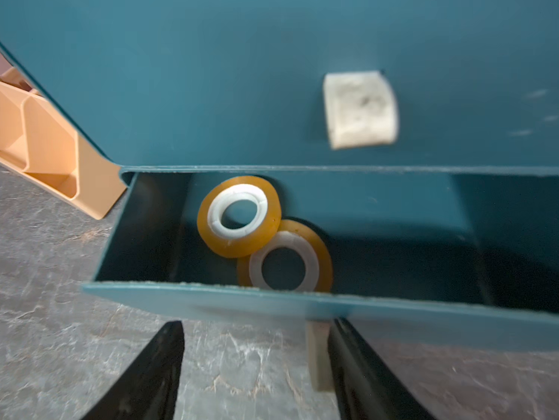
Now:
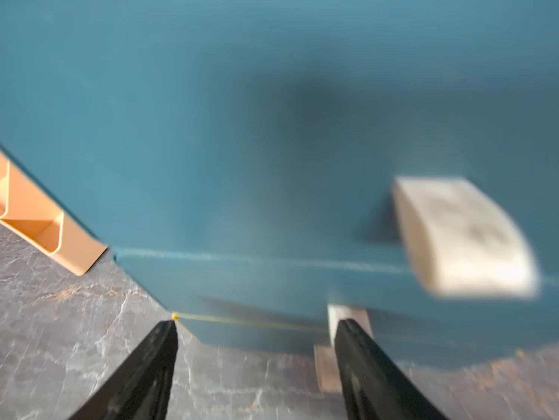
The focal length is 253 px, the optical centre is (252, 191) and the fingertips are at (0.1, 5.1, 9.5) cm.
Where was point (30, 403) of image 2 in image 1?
[70, 318]
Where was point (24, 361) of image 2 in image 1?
[61, 288]
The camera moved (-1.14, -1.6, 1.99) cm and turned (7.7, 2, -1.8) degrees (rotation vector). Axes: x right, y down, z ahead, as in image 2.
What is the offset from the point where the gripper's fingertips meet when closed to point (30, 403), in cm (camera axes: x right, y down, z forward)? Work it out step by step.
Match in image 1: (70, 318)
Lens distortion: small
Corrected for the turn = (70, 318) rotated by (-7.7, -2, 1.8) degrees = (35, 362)
Disparity in y = 362 − 403 = -41 px
Pixels from centre = 362 − 191 = 171 px
Depth = (focal length × move down − pixels from centre × move ahead) ÷ disparity = (253 × (-1.6) − 171 × 1.99) ÷ (-41) = (-404.8 − 340.29) ÷ (-41) = -745.09 ÷ (-41) = 18.2 cm
Right of the camera ≈ -16.0 cm
Down from the camera ≈ 14.3 cm
From the fingertips = (right, down, depth) − fingertips = (-16.0, 14.3, 18.2) − (0.1, 5.1, 9.5) = (-16.1, 9.2, 8.7) cm
Would the fingertips close on that exact spot? no
